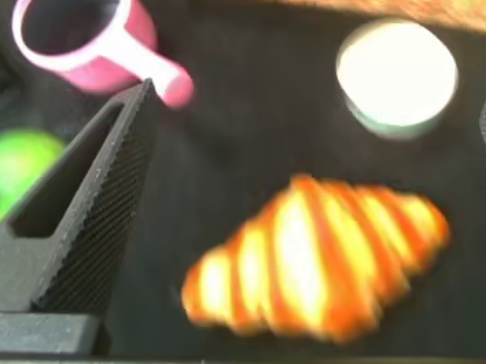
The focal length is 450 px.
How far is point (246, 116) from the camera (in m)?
0.316
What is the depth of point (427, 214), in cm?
25.2
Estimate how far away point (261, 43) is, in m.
0.336
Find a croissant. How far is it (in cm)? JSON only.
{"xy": [315, 263], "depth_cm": 22.5}
